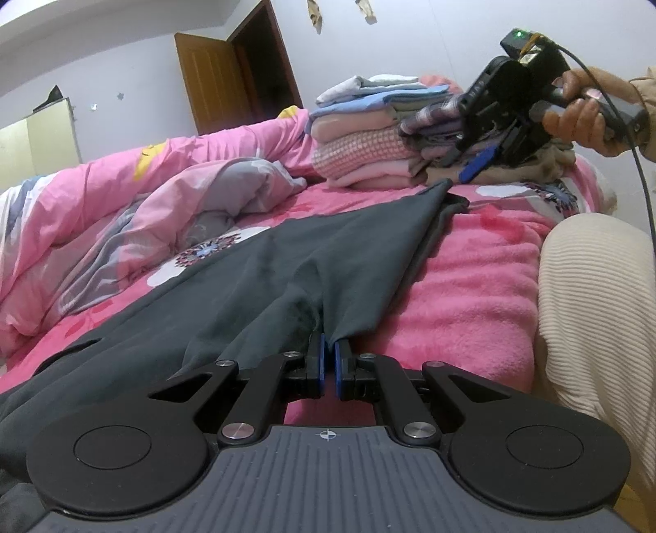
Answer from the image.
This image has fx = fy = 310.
Operator: distance the hot-pink fleece blanket at (472, 287) and the surface at (211, 26)
Roughly is fine.
Robot: About 133 inches.
Operator: distance the surface at (281, 64) and the surface at (241, 71)
Roughly is fine.
Robot: About 26 inches.
Operator: distance the surface at (144, 243) and the surface at (269, 11)
Roughly is fine.
Robot: About 94 inches.
Operator: distance the surface at (469, 503) and the surface at (65, 237)
Roughly is fine.
Robot: About 25 inches.
Operator: Quick one: the hot-pink fleece blanket at (472, 287) or the surface at (241, 71), which is farther out from the camera?
Robot: The surface at (241, 71).
Operator: Estimate the distance between the camera and the surface at (281, 64). Roughly is fine.
Robot: About 82 inches.
Operator: For this image, determine the depth of the surface at (211, 26). Roughly is fine.
Robot: About 85 inches.
Operator: Estimate depth: the surface at (269, 11). Roughly is fine.
Robot: About 70 inches.
